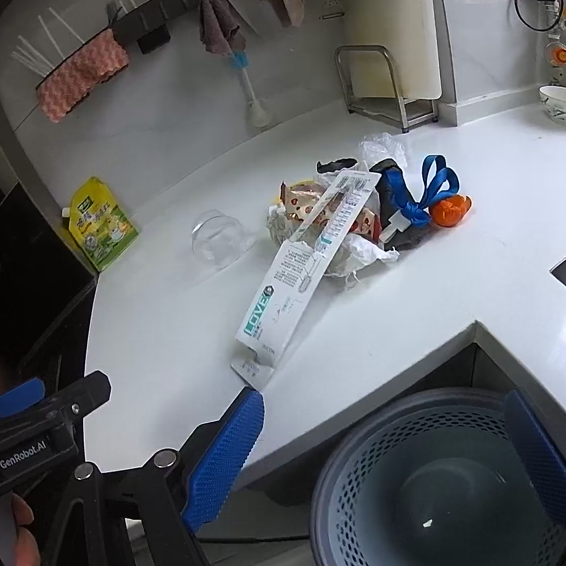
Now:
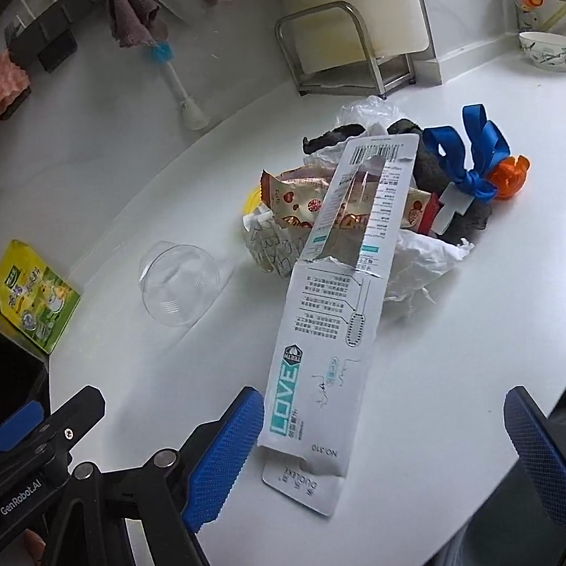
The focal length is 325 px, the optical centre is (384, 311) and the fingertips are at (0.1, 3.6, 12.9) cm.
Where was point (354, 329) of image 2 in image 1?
[304, 284]
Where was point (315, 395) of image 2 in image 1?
[273, 315]
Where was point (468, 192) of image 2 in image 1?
[407, 218]
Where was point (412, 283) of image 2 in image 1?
[350, 268]
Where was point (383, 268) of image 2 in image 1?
[330, 253]
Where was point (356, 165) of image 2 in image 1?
[338, 188]
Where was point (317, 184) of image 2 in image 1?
[313, 196]
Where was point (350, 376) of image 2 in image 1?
[294, 309]
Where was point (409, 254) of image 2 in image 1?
[352, 249]
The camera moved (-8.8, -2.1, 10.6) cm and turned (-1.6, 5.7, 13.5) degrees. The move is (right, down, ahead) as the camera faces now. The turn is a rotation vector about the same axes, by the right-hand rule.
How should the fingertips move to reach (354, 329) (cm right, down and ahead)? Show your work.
Match in image 1: (304, 284)
Lens distortion: small
Corrected for the turn = (304, 284) rotated by (1.6, -5.7, -13.5) degrees = (263, 298)
Disparity in x = 263 - 354 = -91 px
Pixels from centre = 263 - 384 = -121 px
Depth = (focal length * move right - pixels from centre * move ahead) / disparity = (325 * (-8.8) - (-121) * 10.6) / (-91) = (-2860 - (-1282.6)) / (-91) = -1577.4 / (-91) = 17.3 cm
Right of the camera = (x - centre x) * depth / focal length = (354 - 384) * 17.3 / 325 = -1.6 cm
Down from the camera = (y - centre y) * depth / focal length = (329 - 311) * 17.3 / 325 = 1.0 cm
From the fingertips = (right, down, depth) - fingertips = (-1.6, 1.0, 17.3) - (0.1, 3.6, 12.9) = (-1.7, -2.6, 4.4) cm
Would closing now pinch that exact spot? no
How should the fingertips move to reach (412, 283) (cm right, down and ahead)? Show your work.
Match in image 1: (350, 268)
Lens distortion: small
Corrected for the turn = (350, 268) rotated by (1.6, -5.7, -13.5) degrees = (307, 271)
Disparity in x = 307 - 412 = -105 px
Pixels from centre = 307 - 384 = -77 px
Depth = (focal length * move right - pixels from centre * move ahead) / disparity = (325 * (-8.8) - (-77) * 10.6) / (-105) = (-2860 - (-816.2)) / (-105) = -2043.8 / (-105) = 19.5 cm
Right of the camera = (x - centre x) * depth / focal length = (412 - 384) * 19.5 / 325 = 1.7 cm
Down from the camera = (y - centre y) * depth / focal length = (283 - 311) * 19.5 / 325 = -1.7 cm
From the fingertips = (right, down, depth) - fingertips = (1.7, -1.7, 19.5) - (0.1, 3.6, 12.9) = (1.6, -5.3, 6.6) cm
Would closing now pinch that exact spot? no
